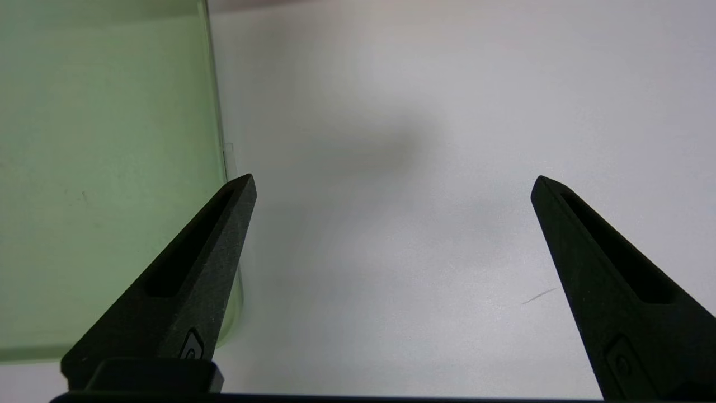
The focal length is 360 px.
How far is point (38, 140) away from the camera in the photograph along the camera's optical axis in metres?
0.253

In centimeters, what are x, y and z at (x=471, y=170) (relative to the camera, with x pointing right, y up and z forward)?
(7.2, 2.1, 23.6)

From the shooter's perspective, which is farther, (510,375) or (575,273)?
(510,375)

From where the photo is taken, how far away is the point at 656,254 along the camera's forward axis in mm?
231

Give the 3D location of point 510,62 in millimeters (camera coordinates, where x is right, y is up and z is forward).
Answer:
(95, 90, 230)

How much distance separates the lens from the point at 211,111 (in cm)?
24.3

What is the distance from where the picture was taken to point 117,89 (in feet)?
0.809

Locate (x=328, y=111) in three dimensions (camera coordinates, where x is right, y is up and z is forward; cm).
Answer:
(-2.2, 6.1, 24.0)

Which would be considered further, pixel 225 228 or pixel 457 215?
pixel 457 215

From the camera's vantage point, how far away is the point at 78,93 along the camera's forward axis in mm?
249

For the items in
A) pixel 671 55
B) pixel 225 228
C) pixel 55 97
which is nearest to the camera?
pixel 225 228

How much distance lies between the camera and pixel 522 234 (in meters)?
0.236

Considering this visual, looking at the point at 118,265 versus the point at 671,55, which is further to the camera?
the point at 118,265

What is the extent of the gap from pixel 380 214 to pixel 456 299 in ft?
0.251

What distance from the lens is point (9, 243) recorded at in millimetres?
260

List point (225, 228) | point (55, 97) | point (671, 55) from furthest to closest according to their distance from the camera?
point (55, 97)
point (671, 55)
point (225, 228)

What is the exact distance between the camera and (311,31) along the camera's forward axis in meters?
0.237

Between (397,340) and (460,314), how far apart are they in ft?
0.150

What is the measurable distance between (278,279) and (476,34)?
0.207m

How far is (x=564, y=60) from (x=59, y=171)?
0.349m

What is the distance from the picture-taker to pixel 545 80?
0.229 meters

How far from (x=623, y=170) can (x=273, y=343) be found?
259 mm
